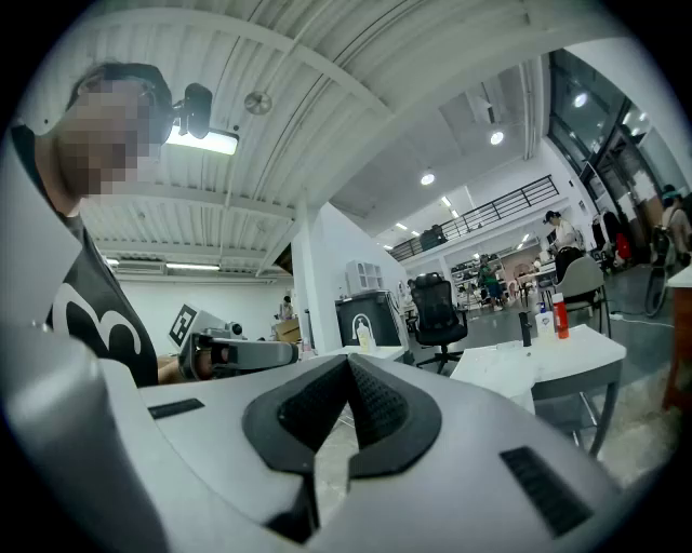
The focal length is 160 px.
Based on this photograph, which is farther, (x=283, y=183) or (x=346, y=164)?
(x=283, y=183)

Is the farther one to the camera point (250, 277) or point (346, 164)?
point (250, 277)

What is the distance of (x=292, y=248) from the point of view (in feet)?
9.63

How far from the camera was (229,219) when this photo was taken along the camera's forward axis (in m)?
2.32

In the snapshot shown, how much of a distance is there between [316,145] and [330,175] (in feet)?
1.25

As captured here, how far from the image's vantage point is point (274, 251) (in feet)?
10.61

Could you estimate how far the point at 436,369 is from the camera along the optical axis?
5.137ft

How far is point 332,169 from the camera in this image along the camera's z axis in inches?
66.33

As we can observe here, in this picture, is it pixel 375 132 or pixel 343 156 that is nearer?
pixel 375 132

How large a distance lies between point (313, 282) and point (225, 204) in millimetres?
1556

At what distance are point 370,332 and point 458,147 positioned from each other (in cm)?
695.1

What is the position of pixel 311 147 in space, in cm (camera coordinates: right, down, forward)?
(-40.8, -143.4, 153.3)

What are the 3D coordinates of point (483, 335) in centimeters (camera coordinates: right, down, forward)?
(247.4, 110.6, 237.1)

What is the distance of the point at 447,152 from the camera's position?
4546mm

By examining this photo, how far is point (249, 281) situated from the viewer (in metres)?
4.42

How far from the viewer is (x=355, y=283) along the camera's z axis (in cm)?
334.8

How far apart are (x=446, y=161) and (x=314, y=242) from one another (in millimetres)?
6434

